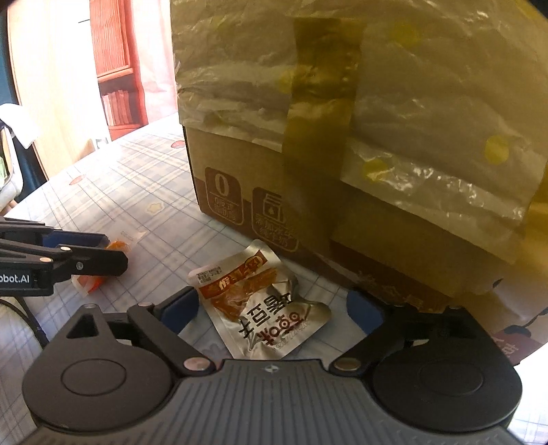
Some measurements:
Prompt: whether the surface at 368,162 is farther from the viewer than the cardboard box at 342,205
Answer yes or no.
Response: No.

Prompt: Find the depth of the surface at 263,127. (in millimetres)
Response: 120 mm.

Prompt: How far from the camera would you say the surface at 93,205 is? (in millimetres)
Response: 230 mm.

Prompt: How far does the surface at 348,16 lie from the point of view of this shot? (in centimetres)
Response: 6.5 cm.

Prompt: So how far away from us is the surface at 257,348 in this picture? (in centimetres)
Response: 12.4 cm.

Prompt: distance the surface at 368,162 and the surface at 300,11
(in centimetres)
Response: 6.8 cm.

